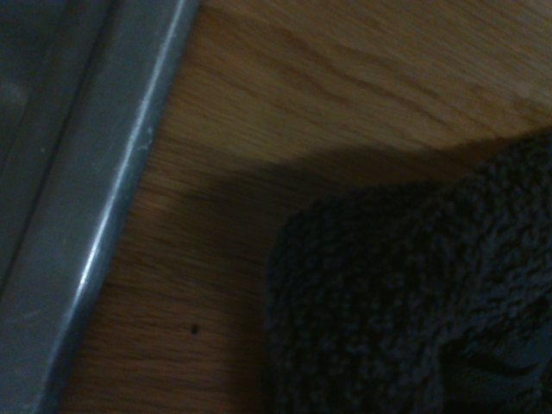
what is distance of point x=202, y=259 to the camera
That's 17.5cm.
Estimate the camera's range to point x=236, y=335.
About 17.2cm from the camera.
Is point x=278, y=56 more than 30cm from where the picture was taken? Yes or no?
No.
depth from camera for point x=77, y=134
Somewhere near 16.9cm.
